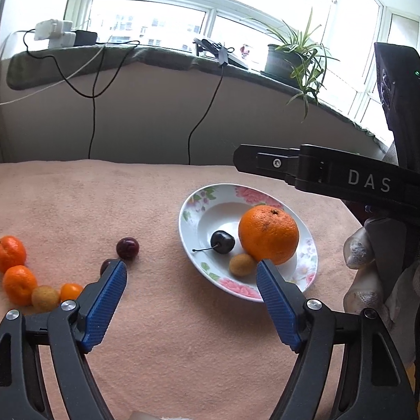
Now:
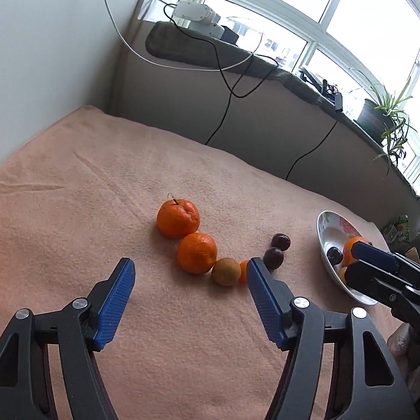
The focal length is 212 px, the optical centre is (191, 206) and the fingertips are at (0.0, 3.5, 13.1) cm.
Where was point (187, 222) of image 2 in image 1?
[4, 259]
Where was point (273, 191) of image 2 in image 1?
[140, 184]
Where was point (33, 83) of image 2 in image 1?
out of view
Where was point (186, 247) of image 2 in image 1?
[3, 283]
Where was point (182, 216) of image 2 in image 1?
[0, 253]
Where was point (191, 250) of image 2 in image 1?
[5, 285]
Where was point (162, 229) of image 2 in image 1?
out of view
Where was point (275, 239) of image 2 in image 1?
[118, 246]
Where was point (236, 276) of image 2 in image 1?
[45, 305]
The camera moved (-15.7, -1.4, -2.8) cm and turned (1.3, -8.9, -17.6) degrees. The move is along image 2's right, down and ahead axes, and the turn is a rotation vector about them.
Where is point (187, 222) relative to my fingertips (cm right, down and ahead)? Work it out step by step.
Match in image 1: (4, 259)
Lens distortion: too large to triangulate
Depth by eye ≈ 19.2 cm
Right of the camera = (x - centre x) · depth / focal length = (187 - 191) · 19.2 / 212 = -0.4 cm
Down from the camera = (y - centre y) · depth / focal length = (222 - 206) · 19.2 / 212 = 1.4 cm
Offset = (right, down, depth) - fingertips = (-0.4, 1.4, 19.2) - (0.0, 3.5, 13.1) = (-0.4, -2.1, 6.1) cm
Between the fingers? no
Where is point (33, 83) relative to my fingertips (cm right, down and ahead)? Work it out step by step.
Match in image 1: out of view, so can't triangulate
Depth by eye ≈ 16.7 cm
Right of the camera ≈ -18.6 cm
Down from the camera ≈ -14.5 cm
Offset = (right, down, depth) - fingertips = (-18.6, -14.5, 16.7) - (0.0, 3.5, 13.1) = (-18.6, -18.0, 3.6) cm
Between the fingers? no
